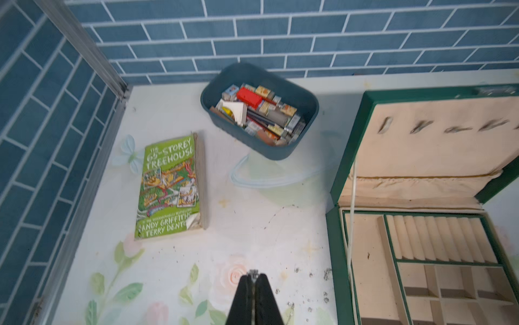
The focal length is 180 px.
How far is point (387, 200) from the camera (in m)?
0.291
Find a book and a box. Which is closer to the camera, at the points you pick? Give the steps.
Book: at (172, 211), depth ≈ 33.2 cm
Box: at (433, 145), depth ≈ 23.0 cm
Comparison: 23.0 < 33.2
Answer: box
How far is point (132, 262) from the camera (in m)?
0.339
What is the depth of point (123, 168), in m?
0.423
